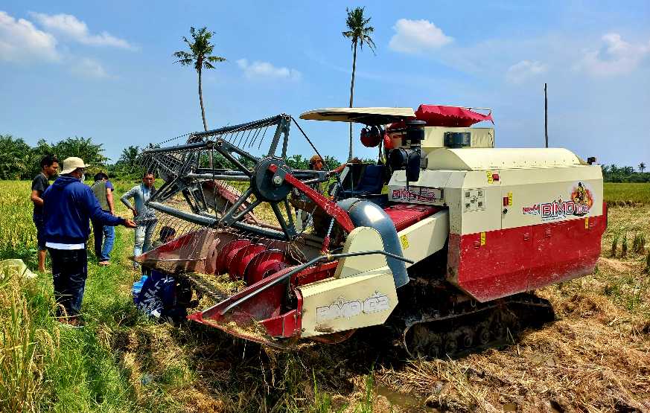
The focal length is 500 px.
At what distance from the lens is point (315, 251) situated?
5.12 m

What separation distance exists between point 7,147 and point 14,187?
24633 mm

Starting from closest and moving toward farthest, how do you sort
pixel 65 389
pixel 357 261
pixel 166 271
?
pixel 65 389
pixel 357 261
pixel 166 271

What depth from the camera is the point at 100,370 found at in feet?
13.1

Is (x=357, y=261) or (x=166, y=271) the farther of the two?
(x=166, y=271)

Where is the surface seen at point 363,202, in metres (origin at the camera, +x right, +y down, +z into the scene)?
(0.36, -0.04, 4.66)

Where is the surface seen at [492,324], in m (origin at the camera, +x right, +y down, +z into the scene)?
(1.95, 1.38, 5.84)

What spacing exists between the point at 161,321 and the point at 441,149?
11.7 ft

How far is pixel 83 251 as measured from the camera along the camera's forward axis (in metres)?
4.92

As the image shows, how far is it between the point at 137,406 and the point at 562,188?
16.2ft

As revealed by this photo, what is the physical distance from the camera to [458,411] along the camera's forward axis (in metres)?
4.23

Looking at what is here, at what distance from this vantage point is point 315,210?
4.94 meters

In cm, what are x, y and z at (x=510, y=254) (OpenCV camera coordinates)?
(197, 51, 532)

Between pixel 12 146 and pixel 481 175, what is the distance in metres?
49.7

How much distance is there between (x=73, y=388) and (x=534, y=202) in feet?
15.5

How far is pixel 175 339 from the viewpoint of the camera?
5.05 m

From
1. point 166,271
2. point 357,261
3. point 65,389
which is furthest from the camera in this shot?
point 166,271

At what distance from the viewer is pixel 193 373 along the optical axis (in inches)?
173

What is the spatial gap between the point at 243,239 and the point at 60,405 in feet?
8.51

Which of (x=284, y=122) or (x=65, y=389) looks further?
(x=284, y=122)

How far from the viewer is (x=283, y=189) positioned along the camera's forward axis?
4305 mm

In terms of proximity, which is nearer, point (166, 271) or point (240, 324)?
point (240, 324)

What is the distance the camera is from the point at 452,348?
5.38 m
